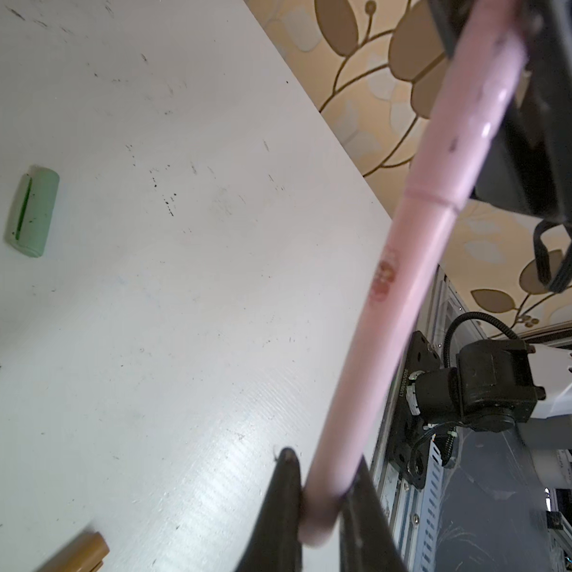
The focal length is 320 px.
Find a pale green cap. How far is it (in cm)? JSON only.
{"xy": [32, 213], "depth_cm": 20.2}
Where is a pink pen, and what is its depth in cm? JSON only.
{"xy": [400, 306], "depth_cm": 6.4}
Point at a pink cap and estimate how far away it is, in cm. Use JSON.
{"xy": [474, 108], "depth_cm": 5.9}
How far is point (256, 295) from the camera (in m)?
0.312
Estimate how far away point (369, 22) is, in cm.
48.0
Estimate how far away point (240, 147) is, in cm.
36.2
